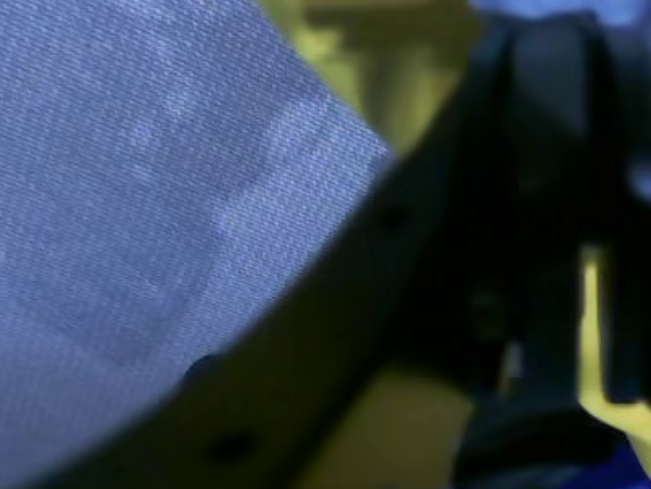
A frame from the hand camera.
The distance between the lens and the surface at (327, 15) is 0.136 m.
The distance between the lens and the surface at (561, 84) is 0.092 m.
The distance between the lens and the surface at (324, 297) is 0.076 m.
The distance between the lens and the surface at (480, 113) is 0.094 m.
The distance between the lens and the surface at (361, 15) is 0.134 m.
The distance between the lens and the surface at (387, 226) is 0.083 m.
